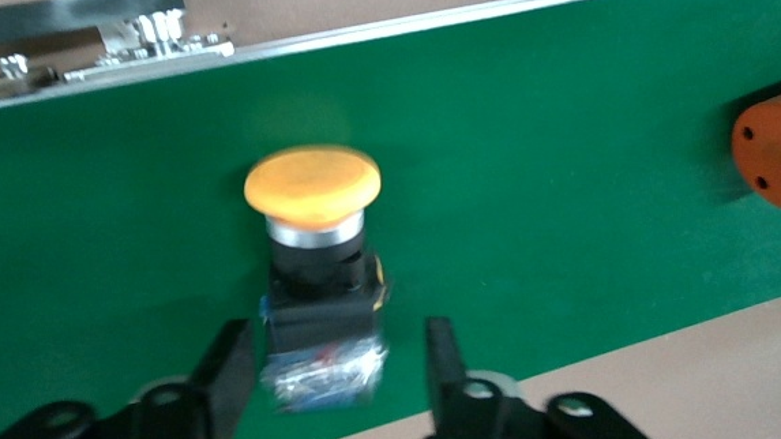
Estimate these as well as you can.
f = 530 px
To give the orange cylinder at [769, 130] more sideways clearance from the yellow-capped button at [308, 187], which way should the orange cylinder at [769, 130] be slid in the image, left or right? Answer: right
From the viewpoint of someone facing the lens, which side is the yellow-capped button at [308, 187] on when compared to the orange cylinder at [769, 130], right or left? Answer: right
